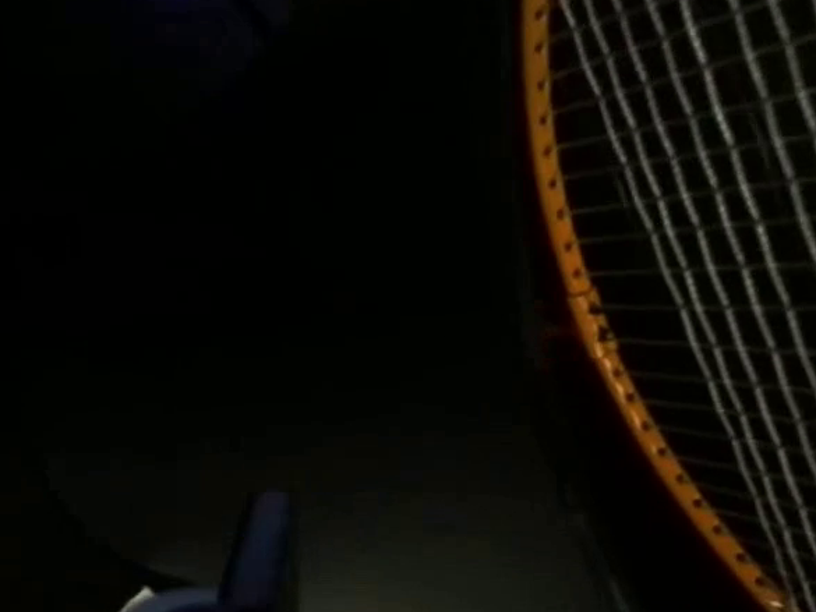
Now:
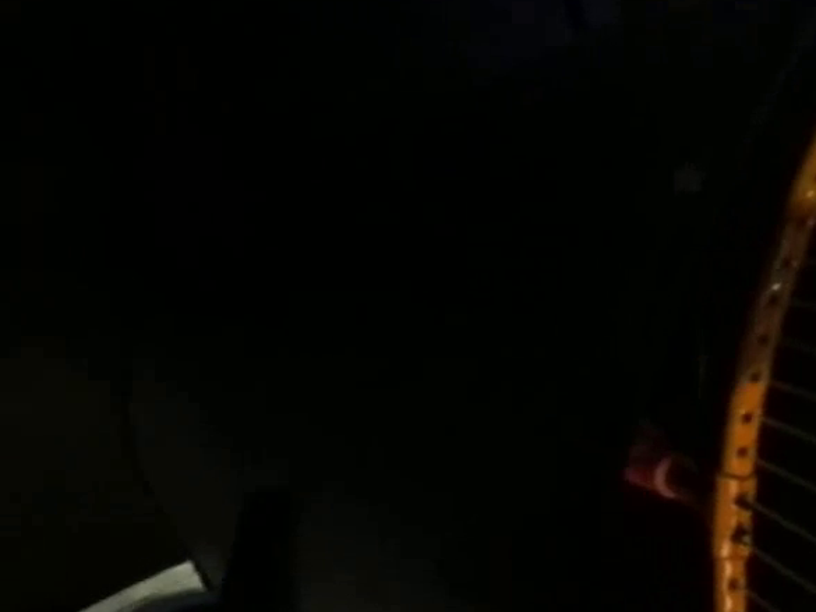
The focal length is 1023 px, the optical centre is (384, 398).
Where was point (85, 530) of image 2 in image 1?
[44, 589]
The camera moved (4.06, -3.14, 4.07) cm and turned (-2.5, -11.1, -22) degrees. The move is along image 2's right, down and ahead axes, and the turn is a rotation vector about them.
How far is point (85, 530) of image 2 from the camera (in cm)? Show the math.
Match in image 1: (44, 589)
Lens distortion: small
Corrected for the turn = (44, 589) rotated by (2.5, 11.1, 22) degrees = (215, 439)
Parallax in x = 215 − 85 = 130 px
Pixels from centre = 215 − 384 = -169 px
Depth = (focal length × move right − pixels from centre × move ahead) ÷ parallax = (1023 × 4.06 − (-169) × 4.07) ÷ 130 = (4153.38 − (-687.83)) ÷ 130 = 4841.21 ÷ 130 = 37.2 cm
